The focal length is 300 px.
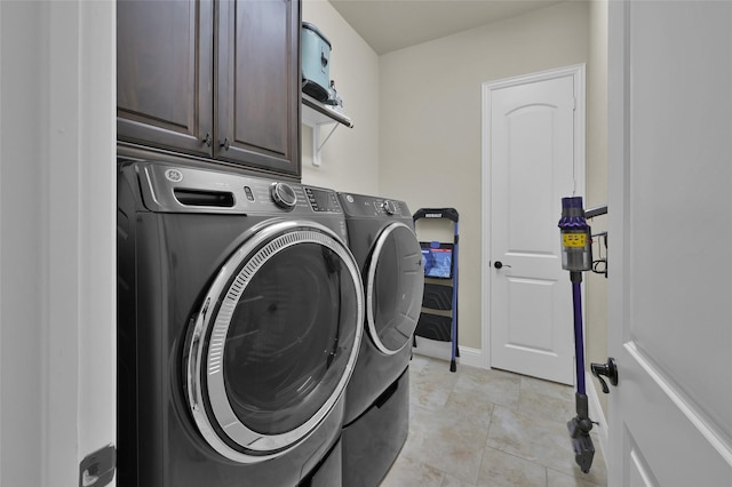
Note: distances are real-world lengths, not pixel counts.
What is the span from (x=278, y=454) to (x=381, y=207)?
1.03 m

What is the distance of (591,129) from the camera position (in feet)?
7.02

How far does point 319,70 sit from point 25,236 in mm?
1829

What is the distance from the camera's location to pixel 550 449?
167cm

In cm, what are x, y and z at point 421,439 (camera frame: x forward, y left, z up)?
(175, -32, -113)

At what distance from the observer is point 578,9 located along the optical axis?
2307 millimetres

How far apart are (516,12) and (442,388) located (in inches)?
120

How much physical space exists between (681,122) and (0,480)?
0.96 meters

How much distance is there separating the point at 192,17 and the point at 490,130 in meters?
2.32

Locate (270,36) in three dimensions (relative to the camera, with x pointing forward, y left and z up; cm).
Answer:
(138, 43, 94)

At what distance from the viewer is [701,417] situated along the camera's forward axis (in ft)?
1.44

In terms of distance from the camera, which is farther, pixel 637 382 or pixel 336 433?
pixel 336 433

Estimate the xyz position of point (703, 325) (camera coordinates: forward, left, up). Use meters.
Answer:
(0.43, -0.48, -0.12)

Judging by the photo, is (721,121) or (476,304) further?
(476,304)

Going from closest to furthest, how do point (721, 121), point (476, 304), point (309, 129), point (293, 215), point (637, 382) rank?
point (721, 121) < point (637, 382) < point (293, 215) < point (309, 129) < point (476, 304)

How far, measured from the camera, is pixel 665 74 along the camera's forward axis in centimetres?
54

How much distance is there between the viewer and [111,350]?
0.37 m

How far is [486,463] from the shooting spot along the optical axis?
1574mm

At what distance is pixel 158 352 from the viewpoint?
0.61 metres

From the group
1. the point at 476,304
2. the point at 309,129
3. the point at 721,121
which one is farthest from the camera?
the point at 476,304

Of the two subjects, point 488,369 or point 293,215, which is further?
point 488,369

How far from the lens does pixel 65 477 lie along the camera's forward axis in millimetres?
312

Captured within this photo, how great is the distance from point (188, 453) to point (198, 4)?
1397mm
